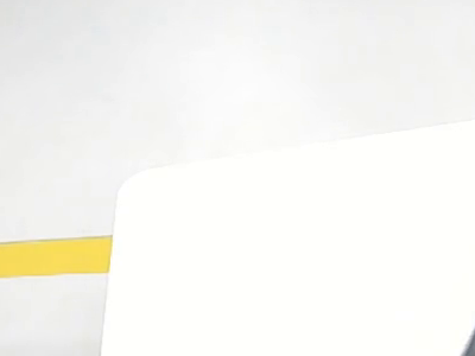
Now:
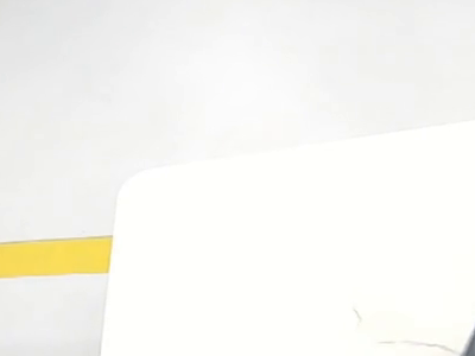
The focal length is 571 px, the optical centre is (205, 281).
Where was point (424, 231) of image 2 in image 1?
[423, 231]
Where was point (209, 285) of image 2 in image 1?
[208, 284]
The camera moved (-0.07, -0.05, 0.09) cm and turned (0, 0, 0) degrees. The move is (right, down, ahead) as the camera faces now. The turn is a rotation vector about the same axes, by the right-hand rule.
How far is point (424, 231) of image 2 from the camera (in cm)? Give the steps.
Same point in image 1: (423, 231)
Lens distortion: small
Without the rotation = (423, 231) rotated by (0, 0, 0) degrees = (423, 231)
Parallax in x = 423 − 424 = -1 px, too small to triangulate
Depth by eye ≈ 42.6 cm
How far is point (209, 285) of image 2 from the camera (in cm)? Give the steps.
Same point in image 1: (208, 284)
Lens distortion: small
Without the rotation = (208, 284) rotated by (0, 0, 0) degrees = (208, 284)
Parallax in x = 208 − 209 = -1 px, too small to triangulate
Depth by eye ≈ 43.5 cm
